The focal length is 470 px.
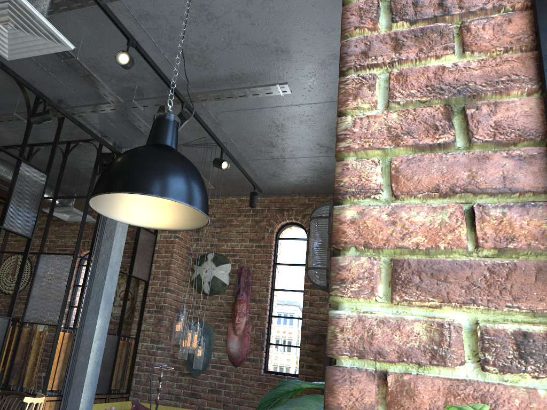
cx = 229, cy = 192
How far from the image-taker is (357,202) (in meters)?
0.61

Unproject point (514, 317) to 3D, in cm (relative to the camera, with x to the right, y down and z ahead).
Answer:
(31, 13, 50)

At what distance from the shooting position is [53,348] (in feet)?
13.9

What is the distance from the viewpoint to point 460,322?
0.52 meters

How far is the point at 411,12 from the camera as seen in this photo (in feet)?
2.19

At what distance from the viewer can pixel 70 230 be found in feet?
22.7

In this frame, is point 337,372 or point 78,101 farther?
point 78,101

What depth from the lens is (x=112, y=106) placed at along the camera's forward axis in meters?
3.94

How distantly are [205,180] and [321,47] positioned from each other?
252 centimetres

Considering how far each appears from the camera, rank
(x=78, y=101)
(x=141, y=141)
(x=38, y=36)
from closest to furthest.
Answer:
(x=38, y=36) < (x=78, y=101) < (x=141, y=141)

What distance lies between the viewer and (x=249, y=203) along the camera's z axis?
5.19 meters

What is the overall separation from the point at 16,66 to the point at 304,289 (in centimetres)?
370

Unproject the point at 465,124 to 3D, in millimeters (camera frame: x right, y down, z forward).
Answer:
(298, -87, 593)

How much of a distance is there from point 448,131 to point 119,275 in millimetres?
6041

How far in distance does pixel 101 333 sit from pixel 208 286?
1.55 metres

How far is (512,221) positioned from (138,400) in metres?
5.40

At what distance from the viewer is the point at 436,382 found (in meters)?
0.50

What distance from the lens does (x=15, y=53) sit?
2.82 m

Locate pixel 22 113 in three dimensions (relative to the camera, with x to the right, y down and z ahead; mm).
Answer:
(-1872, -716, 4272)

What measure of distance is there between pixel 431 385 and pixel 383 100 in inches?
14.4

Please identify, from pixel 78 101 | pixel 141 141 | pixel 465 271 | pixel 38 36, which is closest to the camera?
pixel 465 271

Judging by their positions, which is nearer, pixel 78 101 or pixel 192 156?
pixel 78 101

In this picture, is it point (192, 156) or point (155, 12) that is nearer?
point (155, 12)
